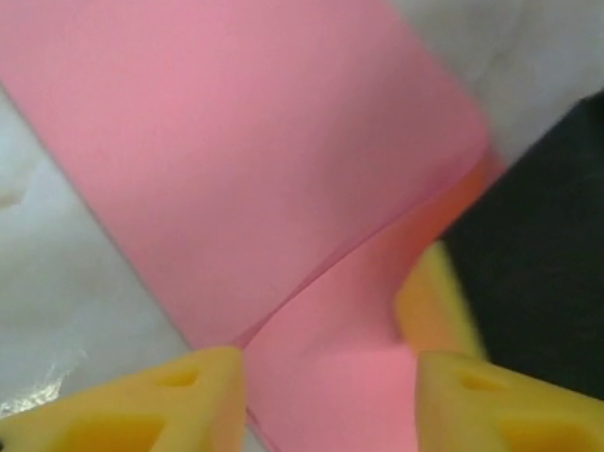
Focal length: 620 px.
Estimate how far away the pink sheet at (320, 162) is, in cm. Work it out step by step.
Actual span ~ 9.6 cm
Edge pixels: (150, 290), (443, 71)
Apparent span = sqrt((443 - 150)**2 + (290 - 71)**2) = 366 px
Depth = focal length * actual span / apparent span = 620 * 9.6 / 366 = 16.3 cm
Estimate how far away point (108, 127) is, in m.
0.144
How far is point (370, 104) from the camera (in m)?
0.164
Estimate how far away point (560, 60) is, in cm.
18.5
